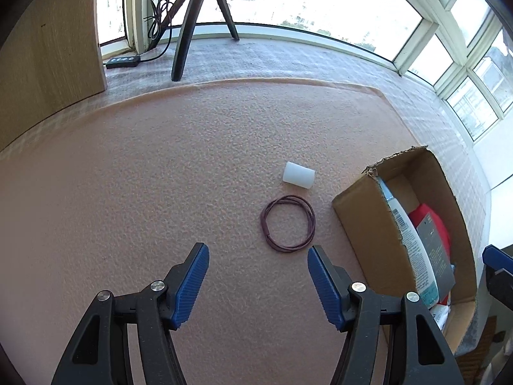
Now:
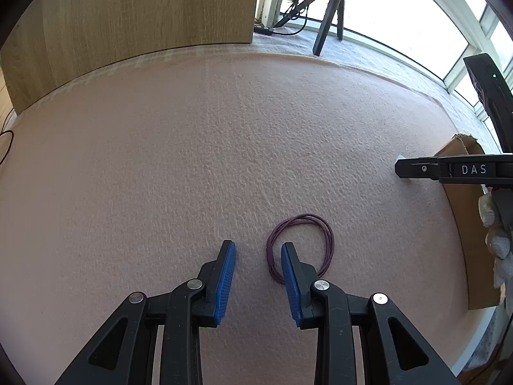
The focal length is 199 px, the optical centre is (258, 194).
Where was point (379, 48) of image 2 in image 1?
[296, 37]
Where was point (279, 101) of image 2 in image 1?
[93, 186]
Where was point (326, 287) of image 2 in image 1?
on the gripper
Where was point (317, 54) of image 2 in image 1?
[176, 79]
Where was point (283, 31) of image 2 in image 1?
[152, 54]
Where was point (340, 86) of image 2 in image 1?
[181, 126]
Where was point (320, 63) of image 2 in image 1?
[171, 94]
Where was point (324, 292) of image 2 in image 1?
on the gripper
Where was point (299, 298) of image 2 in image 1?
on the gripper
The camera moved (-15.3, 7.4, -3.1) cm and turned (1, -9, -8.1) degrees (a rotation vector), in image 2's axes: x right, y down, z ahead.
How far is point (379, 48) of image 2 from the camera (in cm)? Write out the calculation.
Match in image 1: (296, 37)
Lens distortion: too large to triangulate
Depth by eye ≈ 37.1 cm
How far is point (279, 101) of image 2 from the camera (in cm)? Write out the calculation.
Match in image 1: (93, 186)
Lens distortion: too large to triangulate
Depth by eye ≈ 19.4 cm
